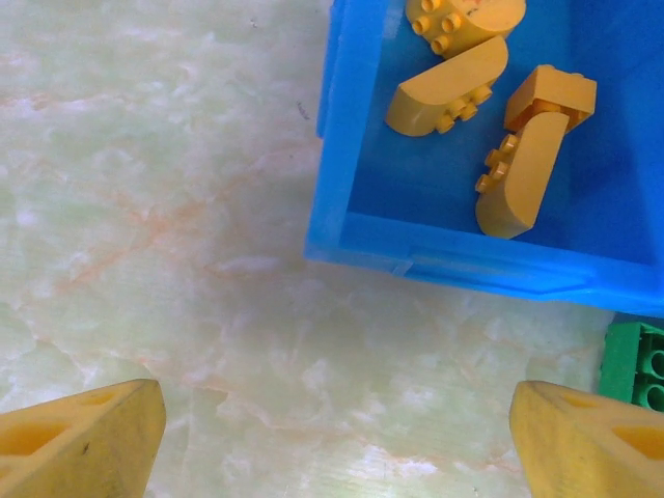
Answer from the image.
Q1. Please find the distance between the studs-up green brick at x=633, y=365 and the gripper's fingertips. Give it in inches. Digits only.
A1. 6.5

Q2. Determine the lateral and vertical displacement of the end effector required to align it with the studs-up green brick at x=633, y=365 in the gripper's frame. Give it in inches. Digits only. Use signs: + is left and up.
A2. -5.3, -2.5

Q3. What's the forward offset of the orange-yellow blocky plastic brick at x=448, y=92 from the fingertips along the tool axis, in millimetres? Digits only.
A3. 139

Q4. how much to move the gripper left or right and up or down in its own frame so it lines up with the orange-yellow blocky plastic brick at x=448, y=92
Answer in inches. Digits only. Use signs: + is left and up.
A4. -2.1, 1.7

